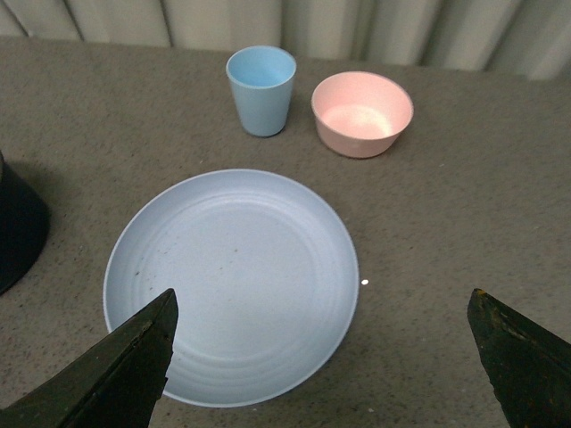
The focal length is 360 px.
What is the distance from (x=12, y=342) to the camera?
30.5 centimetres

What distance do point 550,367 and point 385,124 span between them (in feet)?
1.36

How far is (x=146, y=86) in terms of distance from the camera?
0.50 m

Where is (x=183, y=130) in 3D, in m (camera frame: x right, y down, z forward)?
(-0.130, -0.112, 0.451)

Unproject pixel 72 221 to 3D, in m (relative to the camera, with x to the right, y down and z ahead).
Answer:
(-0.225, 0.003, 0.373)

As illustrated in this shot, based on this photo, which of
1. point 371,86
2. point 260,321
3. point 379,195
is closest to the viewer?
point 260,321

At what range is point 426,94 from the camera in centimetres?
50.4

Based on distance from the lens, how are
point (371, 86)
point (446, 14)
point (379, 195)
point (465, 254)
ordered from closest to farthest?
point (465, 254) → point (379, 195) → point (371, 86) → point (446, 14)

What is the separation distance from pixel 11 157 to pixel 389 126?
462 mm

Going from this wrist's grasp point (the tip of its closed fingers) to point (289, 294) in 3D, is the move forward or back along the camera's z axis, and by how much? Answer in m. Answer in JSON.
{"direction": "forward", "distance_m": 0.225}

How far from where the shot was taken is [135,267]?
329mm

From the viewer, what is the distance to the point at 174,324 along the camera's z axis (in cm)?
9.9

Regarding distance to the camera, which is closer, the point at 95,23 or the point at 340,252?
the point at 340,252

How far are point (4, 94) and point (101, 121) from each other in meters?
0.15

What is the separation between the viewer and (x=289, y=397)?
28.7 cm

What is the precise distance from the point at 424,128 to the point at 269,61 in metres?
0.22

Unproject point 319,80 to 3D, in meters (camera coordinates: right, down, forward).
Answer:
(0.049, -0.200, 0.515)

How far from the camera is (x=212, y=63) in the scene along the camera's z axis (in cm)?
52.8

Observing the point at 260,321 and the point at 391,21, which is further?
the point at 391,21

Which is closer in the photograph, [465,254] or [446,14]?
[465,254]

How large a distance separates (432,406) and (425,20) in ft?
1.59

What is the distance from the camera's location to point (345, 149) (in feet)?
1.36

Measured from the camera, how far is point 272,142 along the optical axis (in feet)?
1.45

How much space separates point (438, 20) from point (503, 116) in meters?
0.17

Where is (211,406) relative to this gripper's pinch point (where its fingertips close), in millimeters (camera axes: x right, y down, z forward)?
(-61, 113, 153)

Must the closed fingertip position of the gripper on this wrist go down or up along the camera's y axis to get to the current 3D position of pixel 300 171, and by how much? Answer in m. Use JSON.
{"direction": "up", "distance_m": 0.077}

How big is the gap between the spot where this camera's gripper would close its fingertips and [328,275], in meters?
0.23
